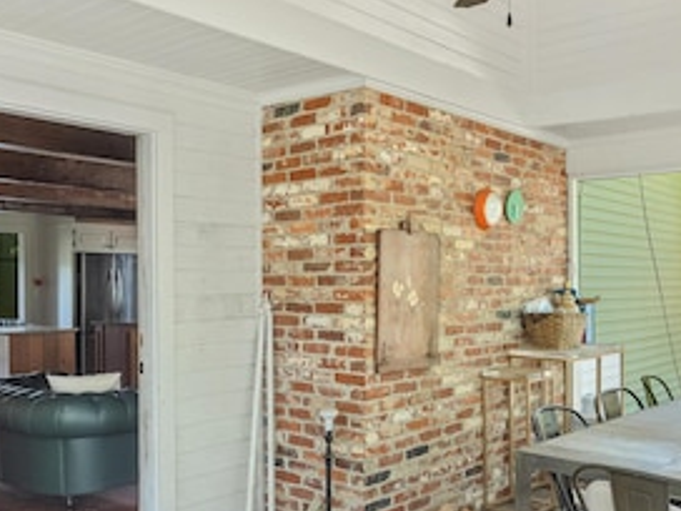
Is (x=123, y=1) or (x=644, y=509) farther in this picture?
(x=123, y=1)

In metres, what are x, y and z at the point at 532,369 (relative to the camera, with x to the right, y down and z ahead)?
(1.24, 0.74, 4.71)

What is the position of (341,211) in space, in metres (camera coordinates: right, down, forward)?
(0.01, -0.22, 3.83)

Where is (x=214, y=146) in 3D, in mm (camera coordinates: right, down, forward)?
(-673, -582, 4001)

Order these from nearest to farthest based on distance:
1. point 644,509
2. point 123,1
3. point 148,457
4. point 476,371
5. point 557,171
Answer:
point 644,509 → point 123,1 → point 148,457 → point 476,371 → point 557,171

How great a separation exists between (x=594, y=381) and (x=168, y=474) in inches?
111

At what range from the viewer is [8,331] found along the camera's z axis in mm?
8168

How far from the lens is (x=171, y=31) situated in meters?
3.11

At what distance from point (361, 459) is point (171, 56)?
2170 mm

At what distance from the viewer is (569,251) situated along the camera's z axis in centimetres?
549

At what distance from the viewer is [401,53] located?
387cm

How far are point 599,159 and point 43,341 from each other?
20.8 ft

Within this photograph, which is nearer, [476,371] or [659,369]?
[476,371]

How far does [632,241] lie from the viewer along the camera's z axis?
5559 millimetres

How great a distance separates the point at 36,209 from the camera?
30.3 ft

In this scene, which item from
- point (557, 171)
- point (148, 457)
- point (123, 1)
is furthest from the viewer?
point (557, 171)

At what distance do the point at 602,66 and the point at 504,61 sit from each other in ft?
2.05

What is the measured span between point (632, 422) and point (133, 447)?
298cm

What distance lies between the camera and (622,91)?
15.3 ft

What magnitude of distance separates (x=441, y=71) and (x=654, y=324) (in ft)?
9.33

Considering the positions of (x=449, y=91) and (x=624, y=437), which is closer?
(x=624, y=437)

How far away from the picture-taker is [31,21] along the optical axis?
3015 mm

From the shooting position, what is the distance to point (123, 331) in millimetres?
9212
